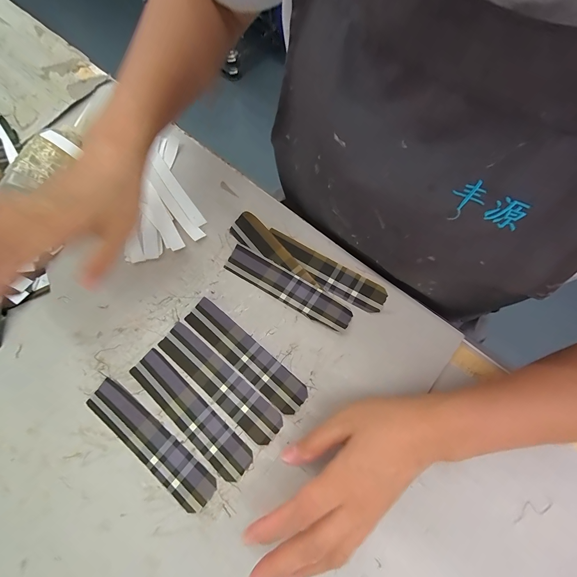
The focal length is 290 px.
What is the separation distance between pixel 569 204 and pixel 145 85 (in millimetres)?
305

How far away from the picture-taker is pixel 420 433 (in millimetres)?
209

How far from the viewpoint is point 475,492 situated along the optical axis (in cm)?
24.7

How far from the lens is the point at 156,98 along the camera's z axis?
0.834 feet

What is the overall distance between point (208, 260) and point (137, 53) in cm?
19.1

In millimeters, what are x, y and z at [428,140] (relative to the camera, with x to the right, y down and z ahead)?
(84, -89, 176)

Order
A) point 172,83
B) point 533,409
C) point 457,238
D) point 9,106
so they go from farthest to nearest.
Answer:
point 9,106 > point 172,83 > point 533,409 > point 457,238

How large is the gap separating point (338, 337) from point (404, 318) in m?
0.068

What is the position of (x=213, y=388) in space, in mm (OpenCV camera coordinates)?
(-71, 95, 276)

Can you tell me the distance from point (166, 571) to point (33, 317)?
0.264m

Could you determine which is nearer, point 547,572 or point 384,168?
point 384,168

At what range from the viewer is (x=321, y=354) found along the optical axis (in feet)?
0.930

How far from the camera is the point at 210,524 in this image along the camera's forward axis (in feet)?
0.792

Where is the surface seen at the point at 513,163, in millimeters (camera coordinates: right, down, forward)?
(117, -65, 152)

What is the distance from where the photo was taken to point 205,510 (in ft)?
0.802

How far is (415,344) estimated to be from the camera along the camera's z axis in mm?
280

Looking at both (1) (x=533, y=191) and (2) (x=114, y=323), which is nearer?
(1) (x=533, y=191)

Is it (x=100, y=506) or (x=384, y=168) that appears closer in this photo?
(x=384, y=168)

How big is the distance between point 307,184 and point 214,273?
0.136 meters

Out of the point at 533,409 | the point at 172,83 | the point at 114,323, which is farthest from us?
the point at 114,323

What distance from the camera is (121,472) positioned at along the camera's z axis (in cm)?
25.5

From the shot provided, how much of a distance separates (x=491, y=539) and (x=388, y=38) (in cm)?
36.3

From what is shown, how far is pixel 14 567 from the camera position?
0.234 m
